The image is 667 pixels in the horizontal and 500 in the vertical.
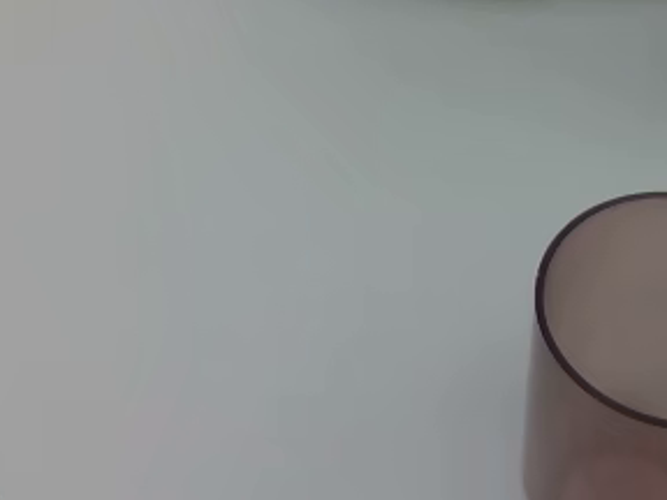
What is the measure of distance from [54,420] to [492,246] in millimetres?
146

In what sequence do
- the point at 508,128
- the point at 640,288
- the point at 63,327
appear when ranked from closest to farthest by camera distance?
the point at 640,288 < the point at 63,327 < the point at 508,128

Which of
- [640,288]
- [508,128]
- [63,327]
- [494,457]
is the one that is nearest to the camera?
[640,288]

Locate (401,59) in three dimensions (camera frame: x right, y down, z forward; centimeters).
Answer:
(2.5, -7.0, 50.9)

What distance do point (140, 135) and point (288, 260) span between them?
7.6 centimetres

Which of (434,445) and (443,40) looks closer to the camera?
(434,445)

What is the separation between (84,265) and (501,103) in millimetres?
155

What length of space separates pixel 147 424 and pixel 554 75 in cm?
19.6

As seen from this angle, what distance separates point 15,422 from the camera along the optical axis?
0.417m

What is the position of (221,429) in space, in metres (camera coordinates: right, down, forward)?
(-0.032, 0.052, 0.414)

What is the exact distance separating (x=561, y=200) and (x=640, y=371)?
0.295ft

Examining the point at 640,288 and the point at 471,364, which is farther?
the point at 471,364

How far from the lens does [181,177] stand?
476 millimetres

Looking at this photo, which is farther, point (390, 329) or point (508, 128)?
point (508, 128)

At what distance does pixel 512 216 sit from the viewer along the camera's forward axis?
46.2 cm

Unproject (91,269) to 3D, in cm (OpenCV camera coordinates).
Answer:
(-7.6, 0.6, 45.2)

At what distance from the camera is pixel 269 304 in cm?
44.2

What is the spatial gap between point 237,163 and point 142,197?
34 mm

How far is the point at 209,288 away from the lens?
0.446m

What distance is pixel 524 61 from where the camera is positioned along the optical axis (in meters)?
0.507

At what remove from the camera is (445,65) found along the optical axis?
50.6cm

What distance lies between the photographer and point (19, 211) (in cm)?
46.8

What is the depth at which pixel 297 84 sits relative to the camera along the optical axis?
502mm
